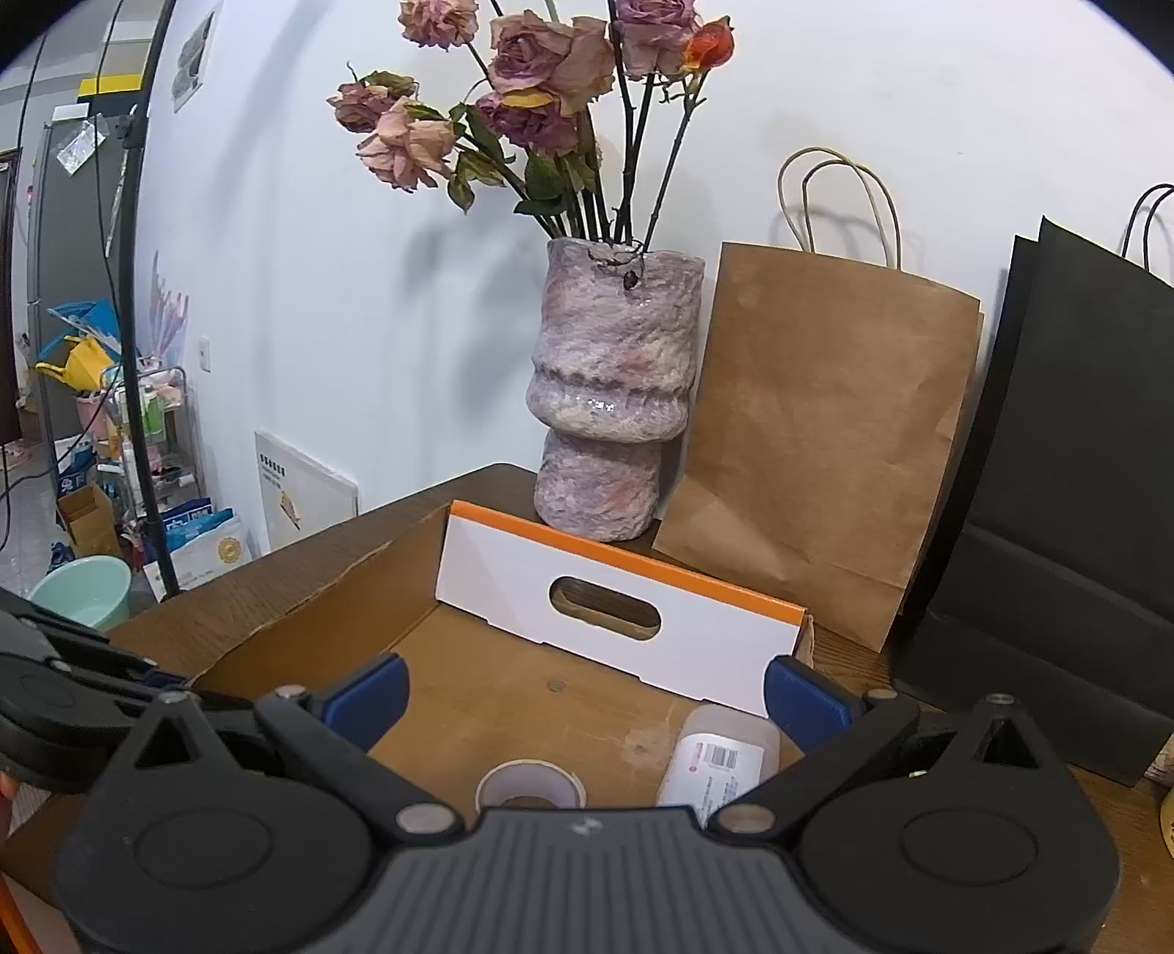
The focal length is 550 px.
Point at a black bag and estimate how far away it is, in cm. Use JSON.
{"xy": [1041, 594], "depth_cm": 26.0}
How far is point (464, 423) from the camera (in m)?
0.67
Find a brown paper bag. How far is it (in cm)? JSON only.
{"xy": [837, 369], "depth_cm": 34.9}
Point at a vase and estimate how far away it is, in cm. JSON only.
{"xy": [617, 339], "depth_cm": 37.4}
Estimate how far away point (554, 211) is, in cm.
36.6
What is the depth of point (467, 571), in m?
0.34
